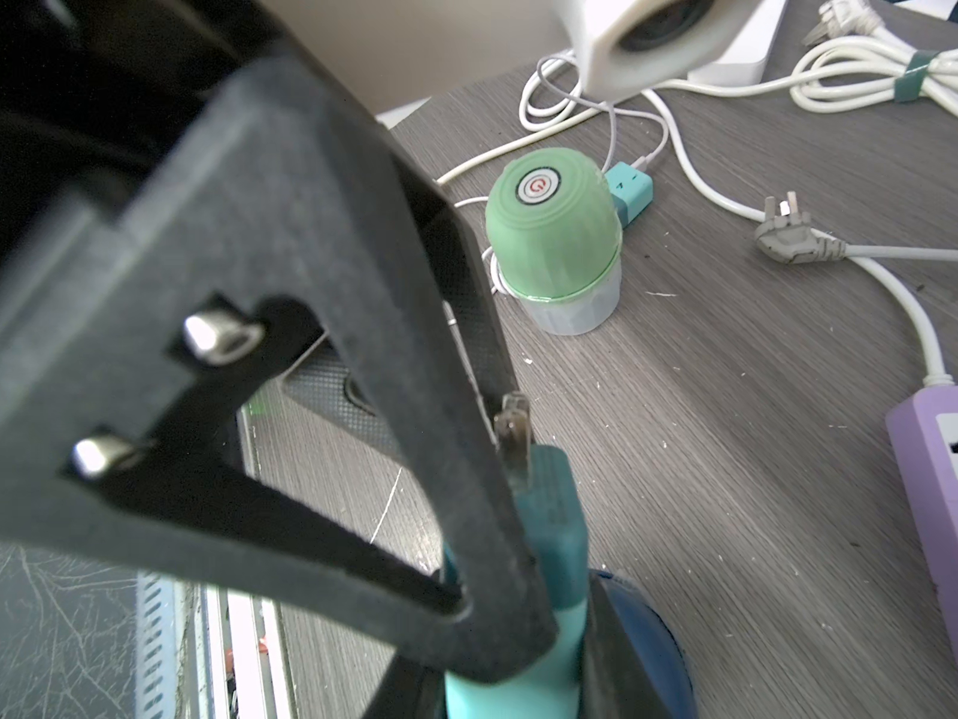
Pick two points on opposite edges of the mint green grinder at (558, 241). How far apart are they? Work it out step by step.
Actual size: about 8.2 cm
Edges: (493, 251), (622, 232)
Apparent size = sqrt((622 - 493)^2 + (251 - 232)^2) = 130 px
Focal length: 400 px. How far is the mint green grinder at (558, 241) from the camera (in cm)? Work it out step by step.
Distance from the camera = focal length * actual size / apparent size = 400 * 8.2 / 130 = 25.2 cm
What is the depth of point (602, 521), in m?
0.263
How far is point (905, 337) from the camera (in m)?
0.253
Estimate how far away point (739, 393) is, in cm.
27.0
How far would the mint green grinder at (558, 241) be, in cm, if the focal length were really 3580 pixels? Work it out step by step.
Distance from the camera = focal length * actual size / apparent size = 3580 * 8.2 / 130 = 225.8 cm
